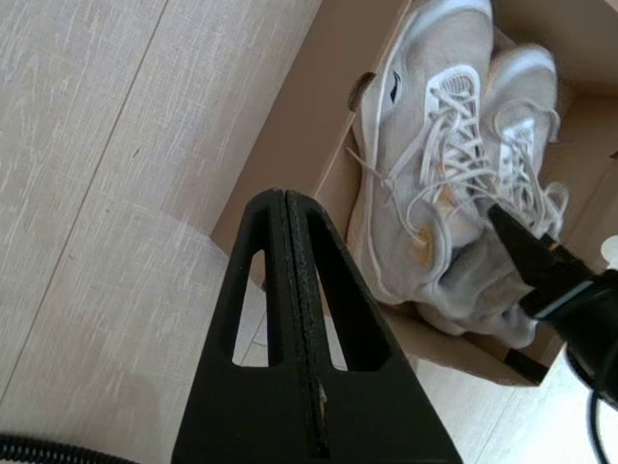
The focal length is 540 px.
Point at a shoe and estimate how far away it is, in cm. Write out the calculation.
Pixel: (417, 218)
Endpoints: (357, 139), (483, 147)
Size in pixels = √((483 − 357)² + (147 − 139)²) = 126 px
Actual size ≈ 11.8 cm
Depth = focal length × actual size ÷ size in pixels = 540 × 11.8 ÷ 126 = 50.6 cm
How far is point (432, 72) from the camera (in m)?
0.449
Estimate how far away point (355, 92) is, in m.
0.373
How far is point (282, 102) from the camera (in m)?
0.468
